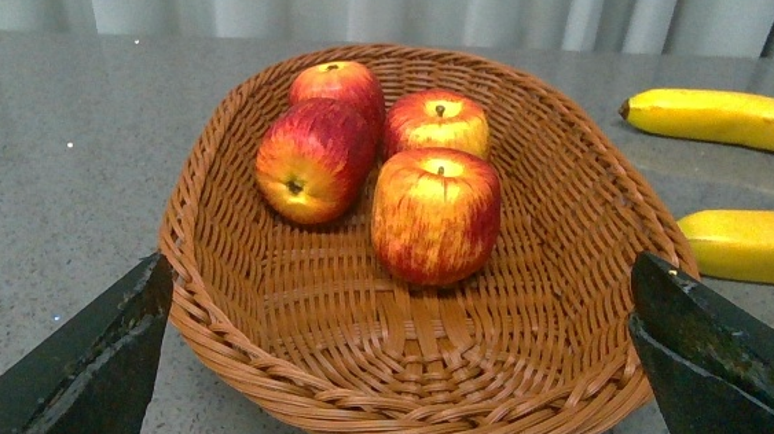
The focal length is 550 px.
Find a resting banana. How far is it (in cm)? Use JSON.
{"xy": [723, 117], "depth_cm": 44.3}
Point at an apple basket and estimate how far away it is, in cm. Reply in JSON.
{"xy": [501, 366], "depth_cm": 24.5}
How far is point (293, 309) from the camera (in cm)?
27.1
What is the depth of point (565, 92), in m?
0.55
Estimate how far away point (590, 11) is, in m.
0.64
